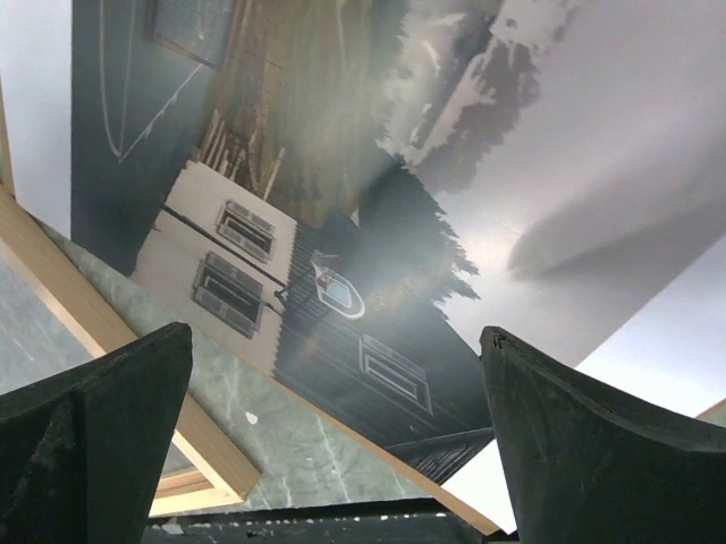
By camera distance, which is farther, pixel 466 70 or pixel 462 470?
pixel 462 470

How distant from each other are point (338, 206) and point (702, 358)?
127 mm

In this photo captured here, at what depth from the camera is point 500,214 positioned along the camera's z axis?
0.156 metres

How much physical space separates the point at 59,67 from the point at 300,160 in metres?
0.113

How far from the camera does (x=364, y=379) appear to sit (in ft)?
0.715

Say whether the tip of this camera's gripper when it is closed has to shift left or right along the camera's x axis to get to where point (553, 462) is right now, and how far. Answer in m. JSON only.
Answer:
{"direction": "right", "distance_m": 0.045}

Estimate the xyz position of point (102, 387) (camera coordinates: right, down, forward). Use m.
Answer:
(-0.051, 0.022, 0.094)

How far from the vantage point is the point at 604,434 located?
7.5 centimetres

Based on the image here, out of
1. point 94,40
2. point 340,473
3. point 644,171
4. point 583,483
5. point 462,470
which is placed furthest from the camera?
point 340,473

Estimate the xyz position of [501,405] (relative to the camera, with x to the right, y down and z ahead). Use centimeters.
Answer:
(3.5, 3.4, 12.6)

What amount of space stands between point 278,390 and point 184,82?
15.5cm

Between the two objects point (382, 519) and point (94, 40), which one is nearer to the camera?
point (94, 40)

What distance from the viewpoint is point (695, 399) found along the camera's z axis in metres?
0.162

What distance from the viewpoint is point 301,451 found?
0.910 feet

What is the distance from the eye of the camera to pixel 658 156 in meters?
0.131

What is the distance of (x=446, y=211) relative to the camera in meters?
0.163

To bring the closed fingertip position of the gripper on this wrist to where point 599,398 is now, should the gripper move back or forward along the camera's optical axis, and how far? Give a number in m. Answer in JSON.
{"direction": "back", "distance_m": 0.061}

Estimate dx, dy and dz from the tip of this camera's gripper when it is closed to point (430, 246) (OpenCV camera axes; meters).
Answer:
(0.032, -0.027, 0.023)

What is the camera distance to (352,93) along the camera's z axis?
0.508ft

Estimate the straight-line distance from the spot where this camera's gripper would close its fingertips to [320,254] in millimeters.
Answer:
51

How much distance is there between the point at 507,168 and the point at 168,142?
5.16 inches

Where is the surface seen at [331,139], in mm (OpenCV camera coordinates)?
(-11, -45, 166)

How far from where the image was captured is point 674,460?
0.059m

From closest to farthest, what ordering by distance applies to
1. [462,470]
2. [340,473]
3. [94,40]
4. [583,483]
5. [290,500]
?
[583,483] → [94,40] → [462,470] → [340,473] → [290,500]

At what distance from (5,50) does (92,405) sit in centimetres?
19.4

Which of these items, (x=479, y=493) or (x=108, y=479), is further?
(x=479, y=493)
